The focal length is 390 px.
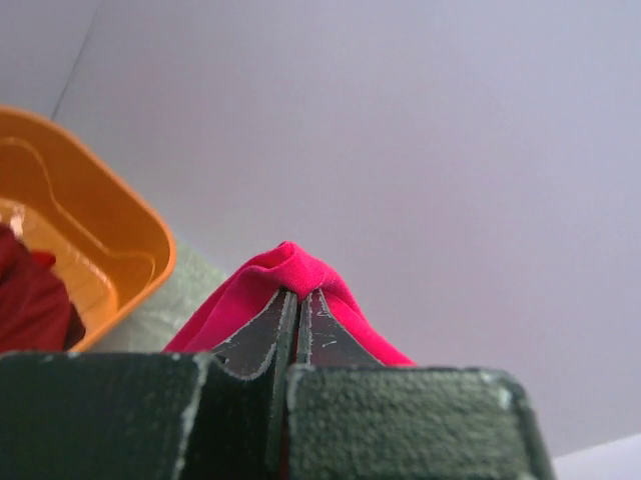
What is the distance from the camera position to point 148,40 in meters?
0.554

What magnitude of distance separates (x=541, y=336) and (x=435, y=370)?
2.562 ft

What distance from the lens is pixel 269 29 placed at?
0.515 meters

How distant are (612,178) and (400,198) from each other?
0.290m

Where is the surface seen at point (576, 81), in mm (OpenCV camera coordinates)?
(321, -201, 484)

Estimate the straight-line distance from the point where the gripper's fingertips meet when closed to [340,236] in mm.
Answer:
514

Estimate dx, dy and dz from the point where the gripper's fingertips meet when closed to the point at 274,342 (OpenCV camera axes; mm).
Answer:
(-4, 4, -63)

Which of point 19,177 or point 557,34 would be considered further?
point 19,177

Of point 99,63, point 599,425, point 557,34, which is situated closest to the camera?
point 557,34

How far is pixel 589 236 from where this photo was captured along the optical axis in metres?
0.582

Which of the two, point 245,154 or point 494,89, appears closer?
point 494,89

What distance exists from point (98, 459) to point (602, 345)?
2.775ft

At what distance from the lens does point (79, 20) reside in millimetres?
531

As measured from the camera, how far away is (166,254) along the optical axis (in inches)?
18.80

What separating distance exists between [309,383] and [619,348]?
2.791 feet

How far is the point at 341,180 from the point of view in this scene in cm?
60.8

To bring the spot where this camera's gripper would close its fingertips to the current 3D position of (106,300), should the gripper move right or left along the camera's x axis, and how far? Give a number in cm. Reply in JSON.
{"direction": "left", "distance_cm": 28.1}

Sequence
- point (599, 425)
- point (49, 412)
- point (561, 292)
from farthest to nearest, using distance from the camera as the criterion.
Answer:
point (599, 425), point (561, 292), point (49, 412)

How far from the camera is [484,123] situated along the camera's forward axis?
52.9 cm

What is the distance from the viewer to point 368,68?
0.517 m

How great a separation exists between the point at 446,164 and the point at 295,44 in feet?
0.874

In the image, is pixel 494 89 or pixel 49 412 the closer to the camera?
pixel 49 412

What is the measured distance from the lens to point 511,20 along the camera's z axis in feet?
1.519

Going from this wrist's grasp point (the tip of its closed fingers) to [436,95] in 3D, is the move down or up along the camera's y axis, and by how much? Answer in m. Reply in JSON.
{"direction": "up", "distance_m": 0.214}

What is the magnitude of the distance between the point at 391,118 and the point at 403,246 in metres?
0.211

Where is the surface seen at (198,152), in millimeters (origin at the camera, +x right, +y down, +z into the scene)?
(-194, -145, 630)

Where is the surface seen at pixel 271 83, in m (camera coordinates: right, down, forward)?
(-0.066, -0.224, 0.551)
